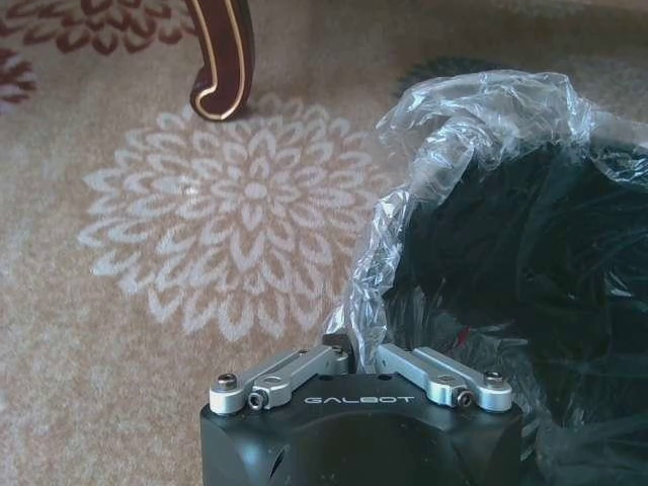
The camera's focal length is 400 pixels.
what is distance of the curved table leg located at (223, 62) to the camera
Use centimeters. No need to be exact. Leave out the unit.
56
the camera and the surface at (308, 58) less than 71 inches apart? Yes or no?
yes
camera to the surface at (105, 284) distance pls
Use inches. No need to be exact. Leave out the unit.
18
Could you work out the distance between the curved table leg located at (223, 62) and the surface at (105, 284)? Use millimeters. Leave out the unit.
336
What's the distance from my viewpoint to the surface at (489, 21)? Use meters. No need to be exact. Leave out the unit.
0.95
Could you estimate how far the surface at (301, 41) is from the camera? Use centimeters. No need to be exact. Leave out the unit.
80
